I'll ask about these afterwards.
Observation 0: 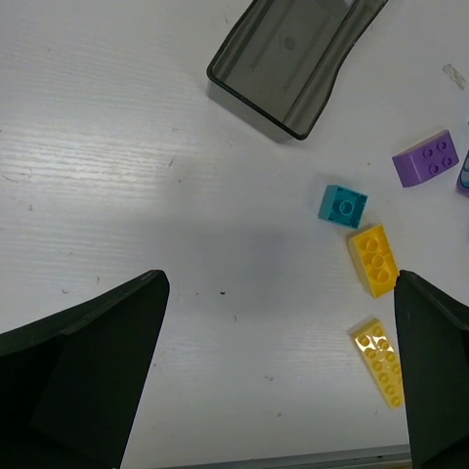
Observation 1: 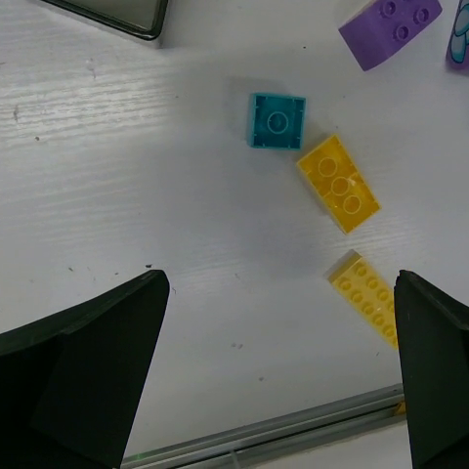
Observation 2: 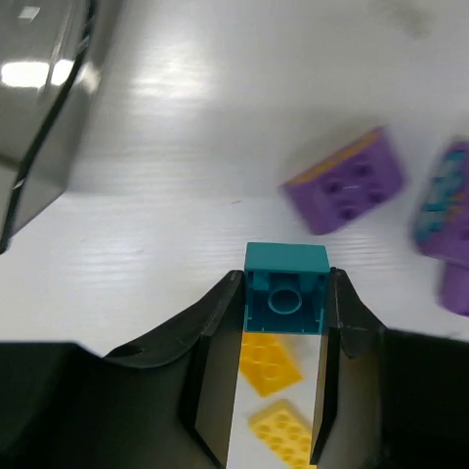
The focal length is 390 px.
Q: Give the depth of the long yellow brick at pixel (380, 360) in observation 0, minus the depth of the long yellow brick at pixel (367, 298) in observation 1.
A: 2.9 inches
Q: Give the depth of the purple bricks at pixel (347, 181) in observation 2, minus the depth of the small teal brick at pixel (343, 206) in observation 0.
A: -6.0 inches
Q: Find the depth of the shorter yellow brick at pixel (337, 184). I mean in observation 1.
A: 10.0 inches
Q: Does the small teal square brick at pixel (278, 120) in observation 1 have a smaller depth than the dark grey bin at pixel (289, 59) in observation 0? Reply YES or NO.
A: YES
